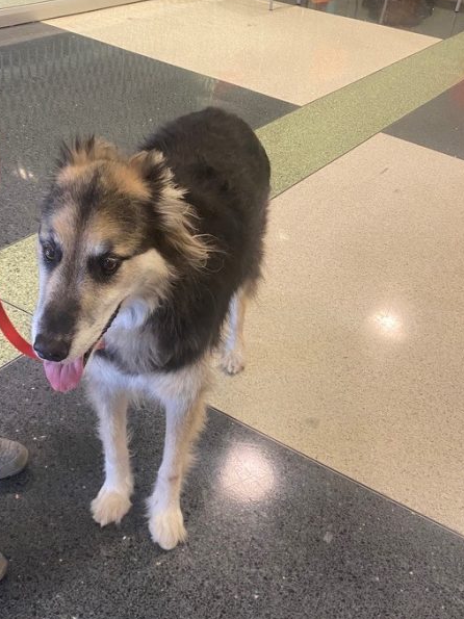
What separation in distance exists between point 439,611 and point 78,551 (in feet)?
2.84

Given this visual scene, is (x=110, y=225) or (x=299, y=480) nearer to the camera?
(x=110, y=225)

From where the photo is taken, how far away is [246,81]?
448 centimetres

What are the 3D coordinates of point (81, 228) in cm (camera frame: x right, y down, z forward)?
(-29, -16, 123)

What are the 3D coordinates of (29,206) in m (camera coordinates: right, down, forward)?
(-0.87, -0.44, 2.77)

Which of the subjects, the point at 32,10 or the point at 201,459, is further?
the point at 32,10

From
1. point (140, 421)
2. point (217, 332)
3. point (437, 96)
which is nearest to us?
point (217, 332)

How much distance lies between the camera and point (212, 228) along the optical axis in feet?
5.03

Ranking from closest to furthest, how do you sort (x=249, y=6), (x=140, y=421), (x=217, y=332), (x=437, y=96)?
(x=217, y=332), (x=140, y=421), (x=437, y=96), (x=249, y=6)

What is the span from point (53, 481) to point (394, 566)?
905mm

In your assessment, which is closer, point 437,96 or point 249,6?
point 437,96

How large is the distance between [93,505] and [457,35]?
6146mm

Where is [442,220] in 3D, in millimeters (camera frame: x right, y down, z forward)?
(1030, -436, 3264)

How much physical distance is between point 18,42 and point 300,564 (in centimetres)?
431

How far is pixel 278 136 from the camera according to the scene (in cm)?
379

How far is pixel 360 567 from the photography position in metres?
1.60

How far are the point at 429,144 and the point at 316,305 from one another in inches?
79.5

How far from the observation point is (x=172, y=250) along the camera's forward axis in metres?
1.36

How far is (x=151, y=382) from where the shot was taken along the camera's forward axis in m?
1.49

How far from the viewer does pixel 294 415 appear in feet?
6.63

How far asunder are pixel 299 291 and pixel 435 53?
402cm

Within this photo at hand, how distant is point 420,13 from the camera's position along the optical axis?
22.9 ft

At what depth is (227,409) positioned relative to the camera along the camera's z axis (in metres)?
2.02
